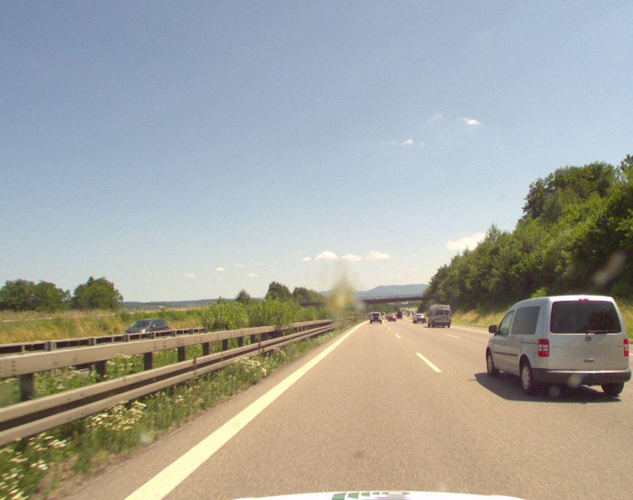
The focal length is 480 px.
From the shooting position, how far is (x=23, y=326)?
3945cm

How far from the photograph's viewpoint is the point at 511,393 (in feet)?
27.3

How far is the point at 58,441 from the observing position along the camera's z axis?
4.57 m

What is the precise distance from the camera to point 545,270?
180 ft

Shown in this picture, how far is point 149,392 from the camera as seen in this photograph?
22.3ft

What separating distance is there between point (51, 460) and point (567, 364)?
257 inches

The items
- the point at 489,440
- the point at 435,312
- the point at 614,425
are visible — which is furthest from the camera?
the point at 435,312

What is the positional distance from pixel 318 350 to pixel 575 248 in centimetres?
3649

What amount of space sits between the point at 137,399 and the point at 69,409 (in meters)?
2.05

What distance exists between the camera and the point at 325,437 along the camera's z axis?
18.2ft

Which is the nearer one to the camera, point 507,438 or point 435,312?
point 507,438

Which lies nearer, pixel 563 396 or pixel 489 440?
pixel 489 440

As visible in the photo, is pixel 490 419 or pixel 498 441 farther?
pixel 490 419

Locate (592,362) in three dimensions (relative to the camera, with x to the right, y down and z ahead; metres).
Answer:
(3.99, 1.60, 6.40)

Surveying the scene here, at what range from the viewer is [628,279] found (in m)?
35.6

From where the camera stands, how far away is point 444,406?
726 cm

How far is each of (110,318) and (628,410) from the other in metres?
53.2

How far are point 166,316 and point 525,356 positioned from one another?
61472 mm

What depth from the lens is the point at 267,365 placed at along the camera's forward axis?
11505mm

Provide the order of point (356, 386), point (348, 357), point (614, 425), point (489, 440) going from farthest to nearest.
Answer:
point (348, 357), point (356, 386), point (614, 425), point (489, 440)

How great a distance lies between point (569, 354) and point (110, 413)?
6.12 meters

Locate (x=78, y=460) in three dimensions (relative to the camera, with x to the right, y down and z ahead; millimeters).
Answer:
(-2267, 2010, 4643)

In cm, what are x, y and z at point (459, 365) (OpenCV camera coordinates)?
(413, 328, 1311)
